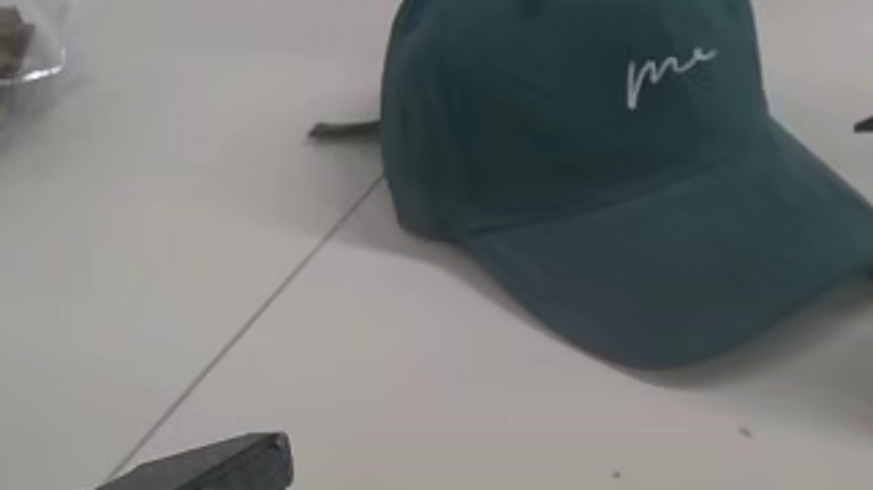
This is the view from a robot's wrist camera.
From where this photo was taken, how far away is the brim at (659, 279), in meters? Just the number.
0.395
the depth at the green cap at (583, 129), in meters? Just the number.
0.408
